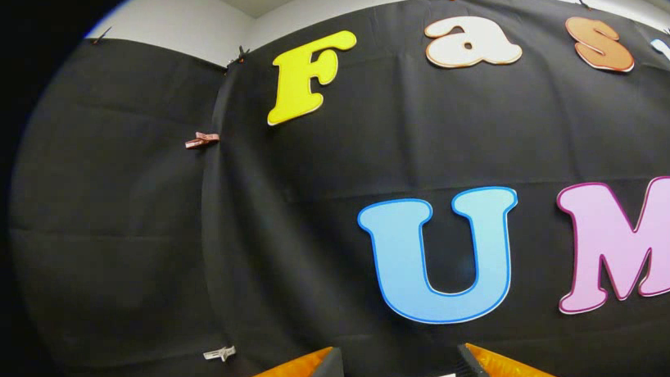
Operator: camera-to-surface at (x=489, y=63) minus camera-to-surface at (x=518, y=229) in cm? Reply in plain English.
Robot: Around 7.7 centimeters, I think.
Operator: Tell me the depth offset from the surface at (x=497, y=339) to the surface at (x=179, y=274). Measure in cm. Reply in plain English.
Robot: The surface at (x=179, y=274) is 26.8 centimeters farther back.
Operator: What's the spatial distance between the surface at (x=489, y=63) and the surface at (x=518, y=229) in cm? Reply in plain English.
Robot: I get 43.8 centimeters.
